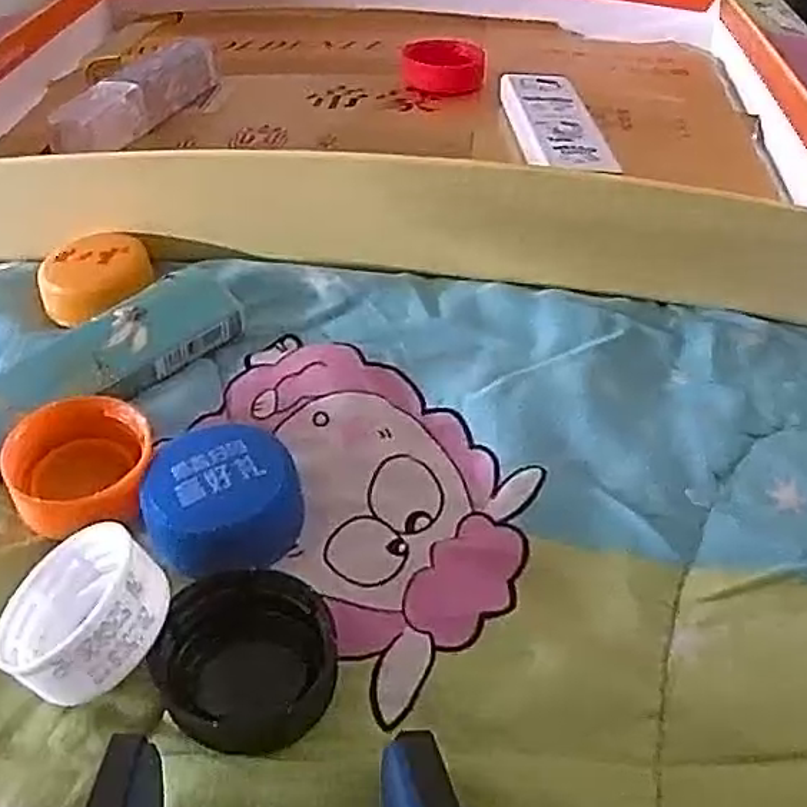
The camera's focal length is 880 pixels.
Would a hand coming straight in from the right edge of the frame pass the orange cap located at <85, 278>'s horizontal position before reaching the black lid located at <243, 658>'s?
No.

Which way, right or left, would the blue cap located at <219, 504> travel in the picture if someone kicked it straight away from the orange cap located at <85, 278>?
Right.

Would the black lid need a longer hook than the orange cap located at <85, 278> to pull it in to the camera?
No.

